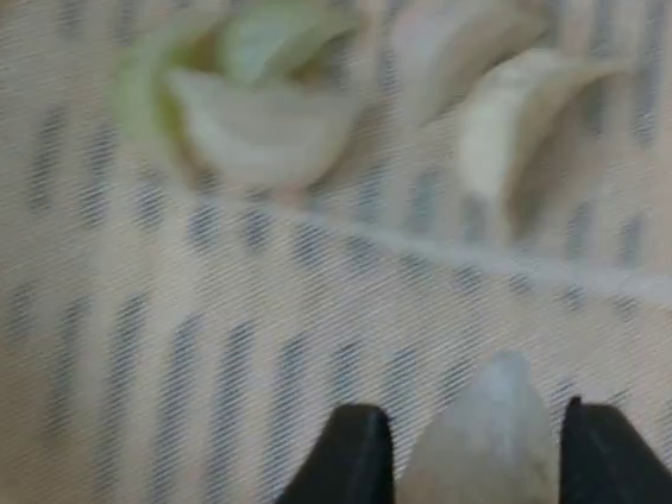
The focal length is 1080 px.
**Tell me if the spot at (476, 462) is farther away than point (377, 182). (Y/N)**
N

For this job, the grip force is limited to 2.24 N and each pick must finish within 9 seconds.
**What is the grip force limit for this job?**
The grip force limit is 2.24 N.

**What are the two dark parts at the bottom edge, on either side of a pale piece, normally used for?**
Gripping and holding objects

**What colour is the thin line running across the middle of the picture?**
White

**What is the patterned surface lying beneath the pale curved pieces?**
A striped cloth

